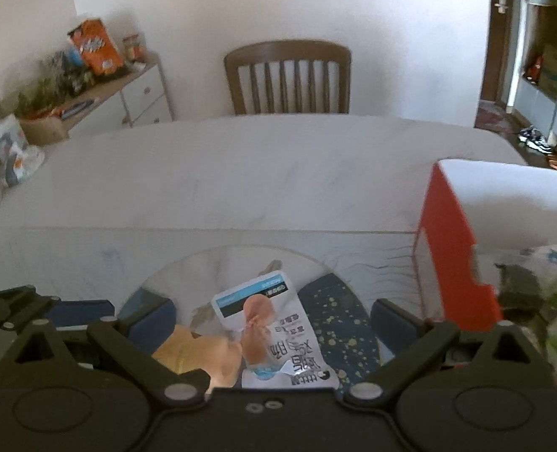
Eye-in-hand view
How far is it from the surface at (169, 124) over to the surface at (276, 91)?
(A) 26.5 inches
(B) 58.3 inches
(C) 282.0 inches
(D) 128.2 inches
(A)

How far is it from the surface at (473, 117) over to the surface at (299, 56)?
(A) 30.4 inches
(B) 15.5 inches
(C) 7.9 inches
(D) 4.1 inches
(A)

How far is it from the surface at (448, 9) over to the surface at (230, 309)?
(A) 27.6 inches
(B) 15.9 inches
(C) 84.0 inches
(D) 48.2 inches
(D)

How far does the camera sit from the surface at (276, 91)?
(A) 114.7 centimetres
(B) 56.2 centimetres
(A)

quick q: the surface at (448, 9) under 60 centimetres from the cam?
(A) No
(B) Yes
(A)

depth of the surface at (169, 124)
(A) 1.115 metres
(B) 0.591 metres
(B)

